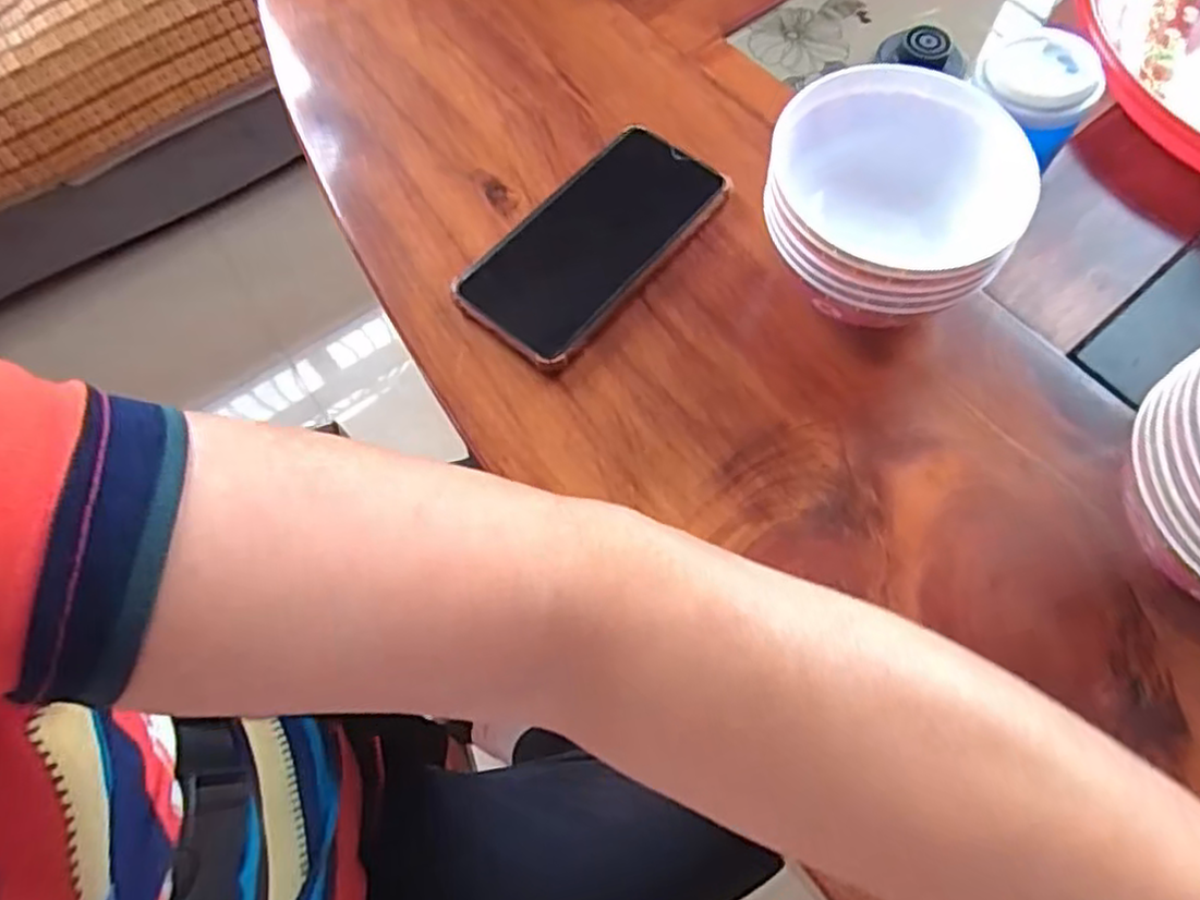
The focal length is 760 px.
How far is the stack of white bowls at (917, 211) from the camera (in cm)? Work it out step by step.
Edges: (762, 194), (1040, 194)
True size across the view ≈ 13.6 cm
Size in the image = 1040 − 762 = 278 px
Distance = focal length × true size / size in the image = 760 × 13.6 / 278 = 37.2 cm
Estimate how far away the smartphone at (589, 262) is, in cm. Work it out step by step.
Edges: (498, 338), (685, 151)
True size across the view ≈ 14.1 cm
Size in the image = √((685 − 498)² + (338 − 151)²) = 264 px
Distance = focal length × true size / size in the image = 760 × 14.1 / 264 = 40.6 cm
